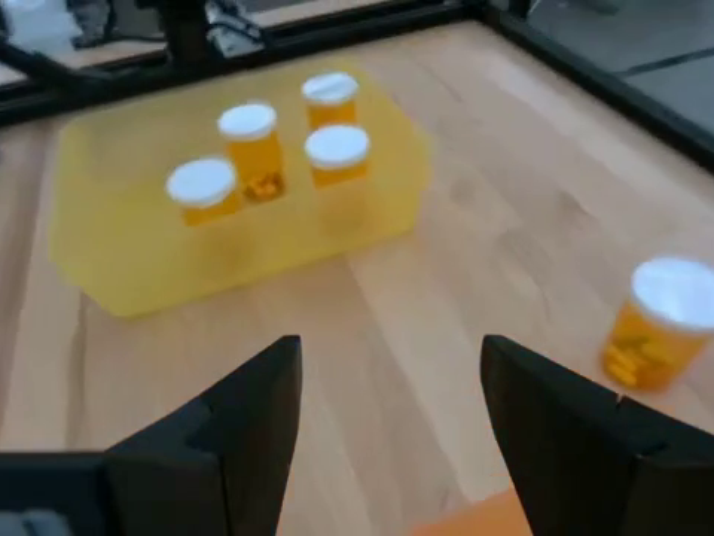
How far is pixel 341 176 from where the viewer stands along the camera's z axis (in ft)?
1.091

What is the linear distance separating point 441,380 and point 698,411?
135 millimetres

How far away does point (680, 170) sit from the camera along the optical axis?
0.396m

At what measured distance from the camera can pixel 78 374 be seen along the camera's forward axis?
29.7 cm

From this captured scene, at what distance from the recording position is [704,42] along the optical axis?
2.387 m

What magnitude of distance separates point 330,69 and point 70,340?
298 millimetres

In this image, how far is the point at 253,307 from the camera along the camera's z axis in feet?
1.071

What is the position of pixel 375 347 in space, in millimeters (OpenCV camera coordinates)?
(11, 49, 298)

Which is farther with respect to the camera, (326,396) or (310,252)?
(310,252)

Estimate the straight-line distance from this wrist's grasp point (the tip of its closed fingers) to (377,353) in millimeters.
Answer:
189

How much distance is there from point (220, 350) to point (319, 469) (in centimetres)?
10.1

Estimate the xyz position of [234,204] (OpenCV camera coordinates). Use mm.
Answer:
(-83, -43, 322)

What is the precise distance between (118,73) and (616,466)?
2.049ft

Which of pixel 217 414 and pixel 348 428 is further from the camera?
pixel 348 428

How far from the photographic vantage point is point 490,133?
453 millimetres

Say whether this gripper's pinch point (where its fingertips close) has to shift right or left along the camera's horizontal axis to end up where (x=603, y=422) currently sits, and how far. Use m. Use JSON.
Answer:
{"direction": "right", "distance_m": 0.026}

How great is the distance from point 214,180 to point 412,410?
19.1 cm

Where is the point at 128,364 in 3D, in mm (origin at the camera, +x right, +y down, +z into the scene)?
(-146, 61, 301)

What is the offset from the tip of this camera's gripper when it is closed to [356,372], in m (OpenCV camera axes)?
(-0.008, 0.044, 0.178)

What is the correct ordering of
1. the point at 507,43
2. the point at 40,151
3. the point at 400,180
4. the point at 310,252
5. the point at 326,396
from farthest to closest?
1. the point at 507,43
2. the point at 40,151
3. the point at 310,252
4. the point at 400,180
5. the point at 326,396

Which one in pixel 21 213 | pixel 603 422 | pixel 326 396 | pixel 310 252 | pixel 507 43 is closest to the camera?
pixel 603 422

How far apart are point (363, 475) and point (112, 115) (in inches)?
13.59

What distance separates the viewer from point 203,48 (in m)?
0.556

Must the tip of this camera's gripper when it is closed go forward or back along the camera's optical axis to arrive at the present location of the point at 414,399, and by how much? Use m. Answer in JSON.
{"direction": "forward", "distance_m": 0.164}

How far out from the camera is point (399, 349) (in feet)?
0.974

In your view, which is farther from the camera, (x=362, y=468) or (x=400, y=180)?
(x=400, y=180)

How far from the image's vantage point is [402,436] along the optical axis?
258 mm
